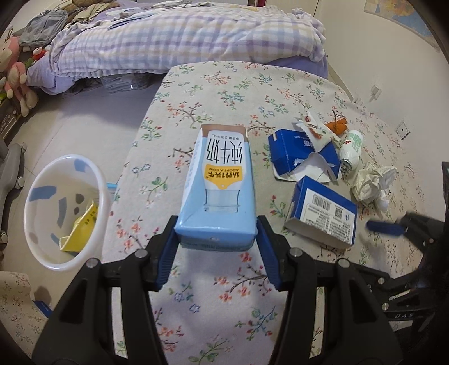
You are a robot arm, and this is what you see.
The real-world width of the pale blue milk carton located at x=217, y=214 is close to 5 cm.
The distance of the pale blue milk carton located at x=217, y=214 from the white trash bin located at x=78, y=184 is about 32 cm.
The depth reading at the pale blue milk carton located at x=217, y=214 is 10 cm.
